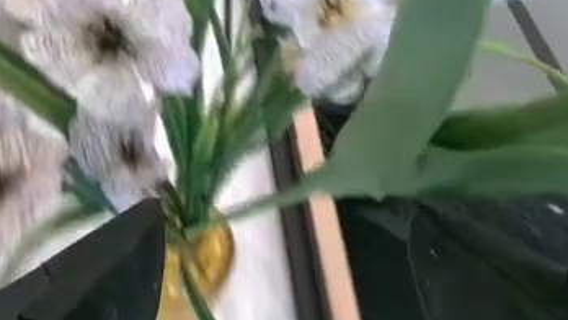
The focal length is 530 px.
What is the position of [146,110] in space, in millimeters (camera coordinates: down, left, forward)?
(-12, 33, 121)

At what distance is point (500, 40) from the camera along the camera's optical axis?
188.2 centimetres

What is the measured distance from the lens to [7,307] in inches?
2.37

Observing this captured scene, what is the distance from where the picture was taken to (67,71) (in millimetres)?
114

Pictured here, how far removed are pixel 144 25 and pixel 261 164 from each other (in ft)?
1.051

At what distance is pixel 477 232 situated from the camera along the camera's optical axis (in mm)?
91

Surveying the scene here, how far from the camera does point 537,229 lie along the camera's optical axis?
30.99 inches

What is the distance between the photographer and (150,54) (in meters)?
0.112

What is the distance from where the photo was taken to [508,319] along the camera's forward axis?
0.252 feet

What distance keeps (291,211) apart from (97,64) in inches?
12.16

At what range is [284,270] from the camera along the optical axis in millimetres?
395

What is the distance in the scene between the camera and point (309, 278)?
1.279 feet

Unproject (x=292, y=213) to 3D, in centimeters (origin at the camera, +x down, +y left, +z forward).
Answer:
(4.1, -0.6, 41.4)

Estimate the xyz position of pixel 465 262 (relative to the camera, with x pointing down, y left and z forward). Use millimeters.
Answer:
(16, -29, 87)
